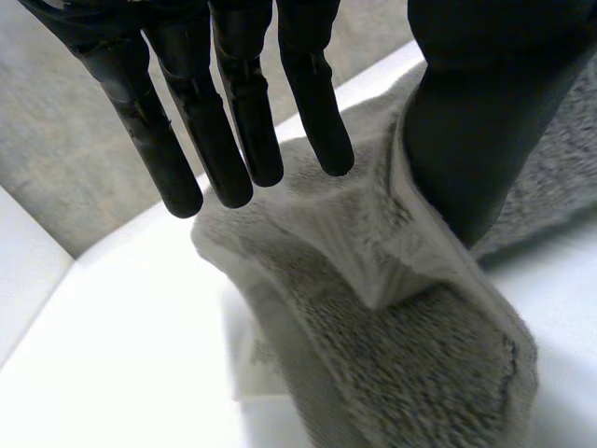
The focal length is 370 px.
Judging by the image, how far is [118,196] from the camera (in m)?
0.614

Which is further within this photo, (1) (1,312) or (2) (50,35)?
(2) (50,35)

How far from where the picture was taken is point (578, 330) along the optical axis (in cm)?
16.3

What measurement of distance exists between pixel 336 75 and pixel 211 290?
1.603ft

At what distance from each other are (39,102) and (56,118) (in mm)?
29

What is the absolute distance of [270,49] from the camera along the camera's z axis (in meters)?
0.611

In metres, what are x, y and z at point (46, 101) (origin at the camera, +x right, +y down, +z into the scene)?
(-0.379, -0.189, 0.543)

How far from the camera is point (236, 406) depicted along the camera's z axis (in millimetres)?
219

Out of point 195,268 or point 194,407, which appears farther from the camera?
point 195,268

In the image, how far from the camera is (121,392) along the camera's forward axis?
26.9 centimetres

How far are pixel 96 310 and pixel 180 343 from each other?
15.8cm

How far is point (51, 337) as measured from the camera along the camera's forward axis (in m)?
0.376

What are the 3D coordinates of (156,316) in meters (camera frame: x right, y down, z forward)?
(-0.129, 0.081, 0.329)

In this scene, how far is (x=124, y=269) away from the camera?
446 millimetres

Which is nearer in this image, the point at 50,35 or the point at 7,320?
the point at 7,320

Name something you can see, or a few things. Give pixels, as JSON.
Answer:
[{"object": "towel", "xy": [410, 365]}]

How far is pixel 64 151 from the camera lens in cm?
57.1

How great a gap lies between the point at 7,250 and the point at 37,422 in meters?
0.296
